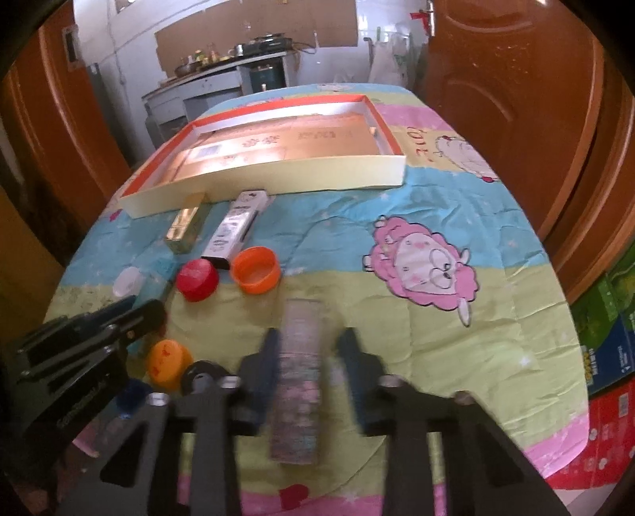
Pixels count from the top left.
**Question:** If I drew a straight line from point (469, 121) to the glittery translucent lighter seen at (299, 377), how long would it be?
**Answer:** About 85.4 cm.

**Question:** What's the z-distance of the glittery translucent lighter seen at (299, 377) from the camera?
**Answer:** About 10.2 cm.

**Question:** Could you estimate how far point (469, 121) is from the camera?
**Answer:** About 55.1 cm.

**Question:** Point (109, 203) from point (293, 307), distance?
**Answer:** About 35.9 cm.

